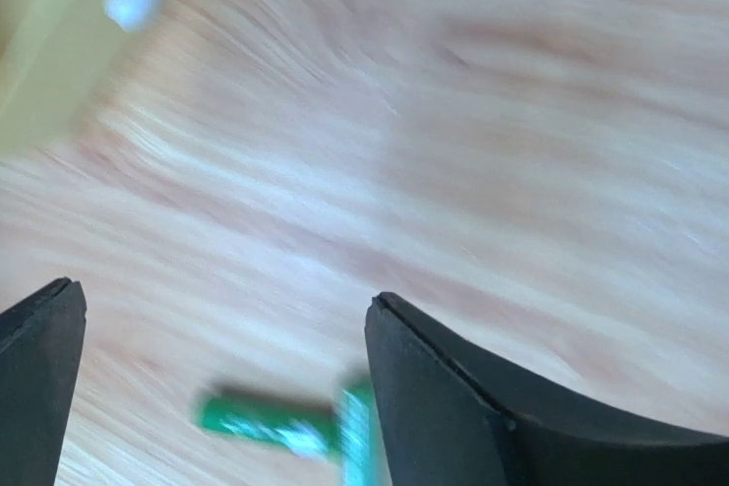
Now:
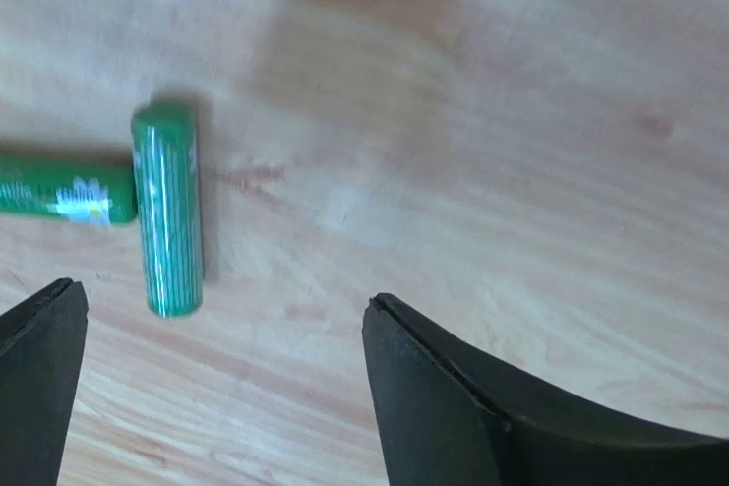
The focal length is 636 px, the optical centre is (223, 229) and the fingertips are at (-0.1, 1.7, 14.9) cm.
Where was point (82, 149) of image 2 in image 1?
[299, 397]
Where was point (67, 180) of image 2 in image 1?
[286, 419]
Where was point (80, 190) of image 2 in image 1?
[295, 426]
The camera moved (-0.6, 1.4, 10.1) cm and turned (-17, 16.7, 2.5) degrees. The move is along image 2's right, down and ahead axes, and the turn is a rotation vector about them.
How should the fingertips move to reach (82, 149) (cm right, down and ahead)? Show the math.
In image 1: (299, 397)
Lens distortion: small
Without the rotation = (299, 397) rotated by (17, -16.7, -2.5) degrees = (114, 204)
Parallax in y = 204 - 149 = 55 px
Pixels from centre = 204 - 229 = -25 px
Depth = (focal length · move down - pixels from centre · move ahead) / parallax = (636 · 1.4 - (-25) · 10.1) / 55 = (890.4 - (-252.5)) / 55 = 1142.9 / 55 = 20.8 cm
Right of the camera = (x - centre x) · depth / focal length = (82 - 223) · 20.8 / 636 = -4.6 cm
Down from the camera = (y - centre y) · depth / focal length = (149 - 229) · 20.8 / 636 = -2.6 cm
Offset = (right, down, depth) - fingertips = (-4.6, -2.6, 20.8) - (-0.1, 1.7, 14.9) = (-4.5, -4.3, 5.9) cm
Is that point where the fingertips would close? no
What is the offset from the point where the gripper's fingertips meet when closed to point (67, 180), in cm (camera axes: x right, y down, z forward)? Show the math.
In image 1: (286, 419)
Lens distortion: small
Without the rotation = (286, 419) rotated by (17, -16.7, -2.5) degrees = (103, 226)
Parallax in y = 226 - 180 = 46 px
Pixels from centre = 226 - 229 = -3 px
Depth = (focal length · move down - pixels from centre · move ahead) / parallax = (636 · 1.4 - (-3) · 10.1) / 46 = (890.4 - (-30.3)) / 46 = 920.7 / 46 = 20.0 cm
Right of the camera = (x - centre x) · depth / focal length = (67 - 223) · 20.0 / 636 = -4.9 cm
Down from the camera = (y - centre y) · depth / focal length = (180 - 229) · 20.0 / 636 = -1.5 cm
Offset = (right, down, depth) - fingertips = (-4.9, -1.5, 20.0) - (-0.1, 1.7, 14.9) = (-4.8, -3.2, 5.1) cm
Is that point where the fingertips would close? no
